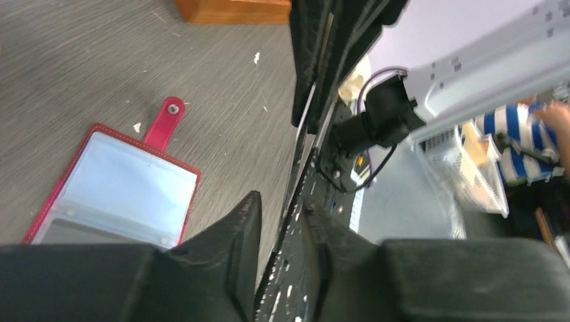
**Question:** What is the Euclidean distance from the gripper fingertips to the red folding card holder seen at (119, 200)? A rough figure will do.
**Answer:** roughly 6 inches

